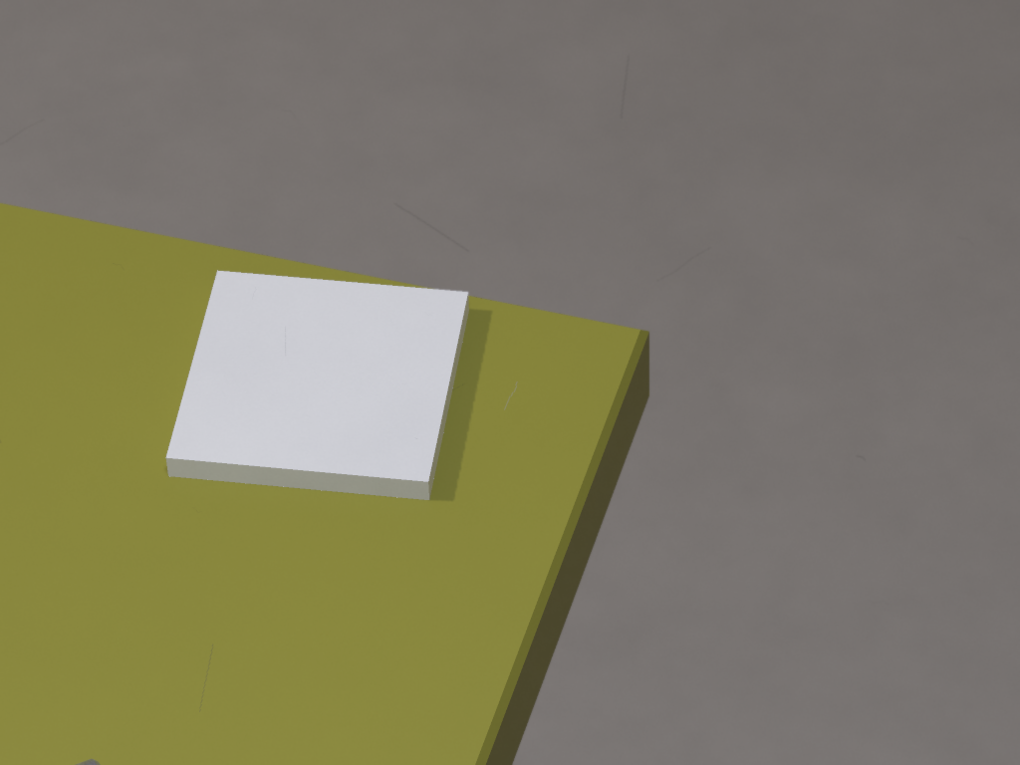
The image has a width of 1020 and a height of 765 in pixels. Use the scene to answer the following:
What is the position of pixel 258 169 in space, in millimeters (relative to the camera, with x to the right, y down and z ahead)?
(-132, -112, 1992)

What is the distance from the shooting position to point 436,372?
1004mm

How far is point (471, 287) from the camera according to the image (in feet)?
6.329

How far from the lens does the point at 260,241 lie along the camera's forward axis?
76.98 inches

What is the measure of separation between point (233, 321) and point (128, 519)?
69mm

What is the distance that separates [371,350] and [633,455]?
2.769 feet

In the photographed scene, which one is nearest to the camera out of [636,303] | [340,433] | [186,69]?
[340,433]

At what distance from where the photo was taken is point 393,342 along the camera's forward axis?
1.012 metres

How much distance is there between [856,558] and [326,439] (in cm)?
84.1

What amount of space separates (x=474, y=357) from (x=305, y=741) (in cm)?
13.6

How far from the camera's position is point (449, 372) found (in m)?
1.004

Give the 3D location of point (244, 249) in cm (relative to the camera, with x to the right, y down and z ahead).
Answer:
(-13.7, -6.9, 195.2)

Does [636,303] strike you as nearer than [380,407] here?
No

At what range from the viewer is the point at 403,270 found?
1.938m

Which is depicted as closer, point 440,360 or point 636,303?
point 440,360

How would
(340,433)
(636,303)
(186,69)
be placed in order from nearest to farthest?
(340,433)
(636,303)
(186,69)

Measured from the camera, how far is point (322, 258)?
194.6 centimetres

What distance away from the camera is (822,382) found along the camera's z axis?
1878 mm

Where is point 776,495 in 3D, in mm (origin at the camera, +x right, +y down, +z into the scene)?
(129, 55, 1827)

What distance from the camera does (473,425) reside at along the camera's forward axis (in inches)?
39.38

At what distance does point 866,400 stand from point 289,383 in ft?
2.945

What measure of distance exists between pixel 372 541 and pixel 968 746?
79.6 cm
